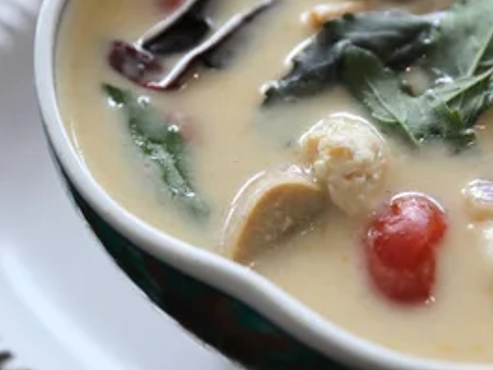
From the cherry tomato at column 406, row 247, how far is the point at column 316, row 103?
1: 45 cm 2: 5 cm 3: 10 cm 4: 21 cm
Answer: 2: 5 cm
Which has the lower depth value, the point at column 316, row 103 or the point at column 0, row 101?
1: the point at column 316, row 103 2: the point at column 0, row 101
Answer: 1: the point at column 316, row 103
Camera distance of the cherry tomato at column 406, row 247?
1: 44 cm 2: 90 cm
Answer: 1: 44 cm
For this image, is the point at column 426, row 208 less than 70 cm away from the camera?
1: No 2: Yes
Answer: 2: Yes
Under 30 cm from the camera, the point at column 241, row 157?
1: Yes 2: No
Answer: 2: No
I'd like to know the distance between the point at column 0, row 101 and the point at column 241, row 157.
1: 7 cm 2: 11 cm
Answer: 2: 11 cm
